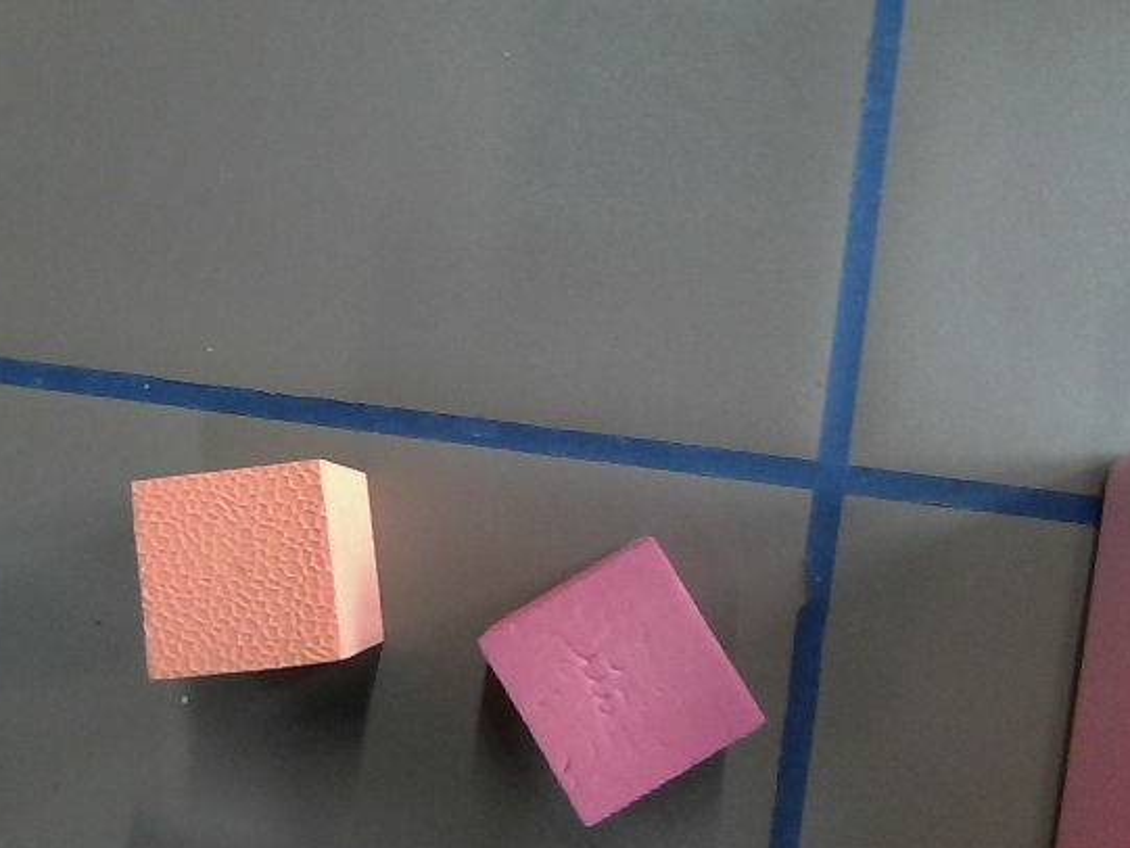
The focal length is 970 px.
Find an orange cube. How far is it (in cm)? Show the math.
Pixel: (255, 554)
Edges: (246, 469), (267, 666)
Size in the image = sqrt((267 - 246)**2 + (666 - 469)**2) = 198 px
Actual size ~ 5.9 cm
Distance = focal length * actual size / size in the image = 970 * 5.9 / 198 = 28.9 cm
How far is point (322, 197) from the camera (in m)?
0.350
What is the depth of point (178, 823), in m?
0.347
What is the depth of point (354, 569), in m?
0.310
